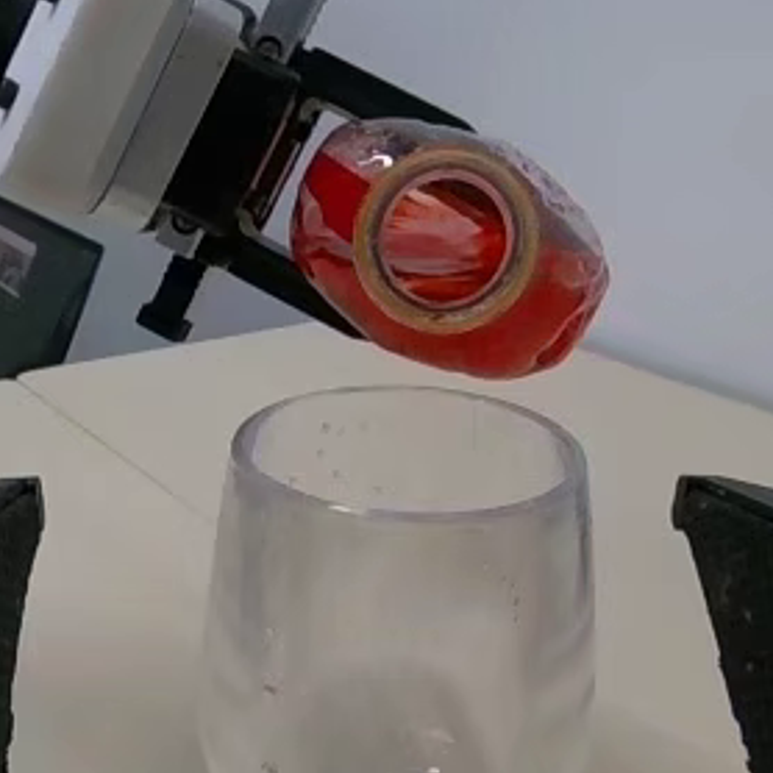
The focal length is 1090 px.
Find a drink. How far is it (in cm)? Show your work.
Position in the image: (462, 271)
Edges: (298, 198), (604, 300)
Size in the image = √((604 - 298)² + (300 - 198)²) = 323 px
Actual size ≈ 6.6 cm
Depth = focal length · actual size / size in the image = 1090 · 6.6 / 323 = 22.3 cm
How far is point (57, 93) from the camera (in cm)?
18.9
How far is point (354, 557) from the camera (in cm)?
17.6
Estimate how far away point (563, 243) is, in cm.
21.2
